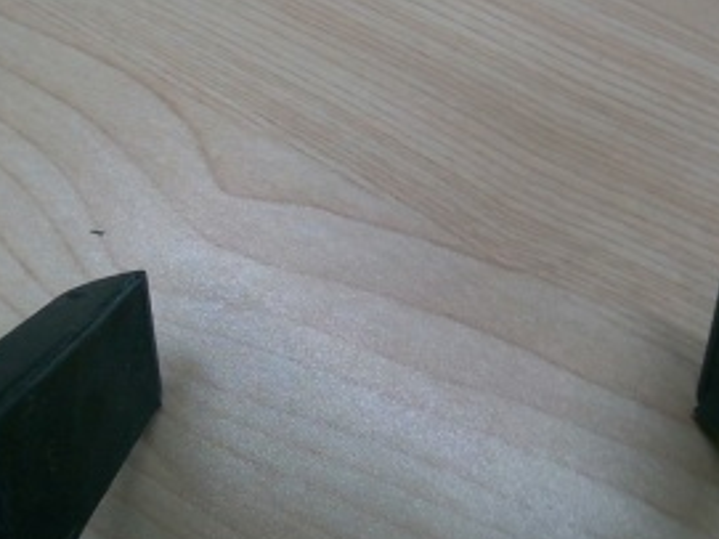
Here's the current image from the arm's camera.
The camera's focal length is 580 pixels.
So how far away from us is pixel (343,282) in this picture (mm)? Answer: Around 107 millimeters.
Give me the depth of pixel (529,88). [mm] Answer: It's roughly 125 millimeters from the lens.
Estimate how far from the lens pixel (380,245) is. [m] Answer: It's 0.11 meters away.
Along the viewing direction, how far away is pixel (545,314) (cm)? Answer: Roughly 10 centimeters from the viewpoint.
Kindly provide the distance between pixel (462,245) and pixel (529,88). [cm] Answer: Somewhere around 4 centimeters.
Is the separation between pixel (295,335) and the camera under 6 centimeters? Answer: nope
